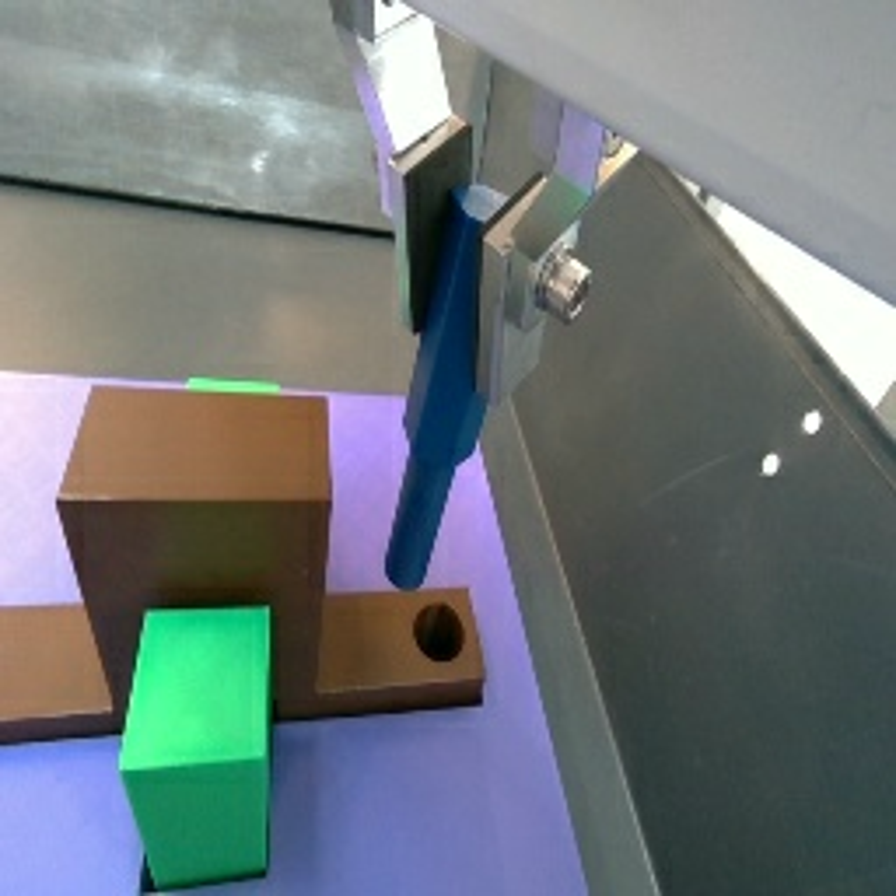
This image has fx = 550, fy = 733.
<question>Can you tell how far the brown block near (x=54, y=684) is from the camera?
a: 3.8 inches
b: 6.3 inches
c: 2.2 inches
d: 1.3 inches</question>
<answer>b: 6.3 inches</answer>
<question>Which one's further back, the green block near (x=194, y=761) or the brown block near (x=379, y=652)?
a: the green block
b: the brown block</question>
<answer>b: the brown block</answer>
